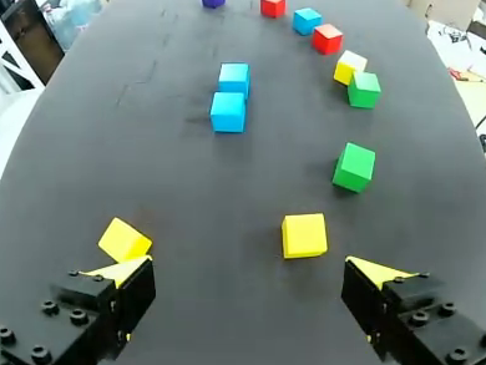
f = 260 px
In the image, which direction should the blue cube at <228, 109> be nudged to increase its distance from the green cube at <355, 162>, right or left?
left
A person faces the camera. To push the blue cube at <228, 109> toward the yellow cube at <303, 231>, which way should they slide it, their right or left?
left
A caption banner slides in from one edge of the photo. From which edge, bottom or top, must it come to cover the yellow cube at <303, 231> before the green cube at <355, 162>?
bottom
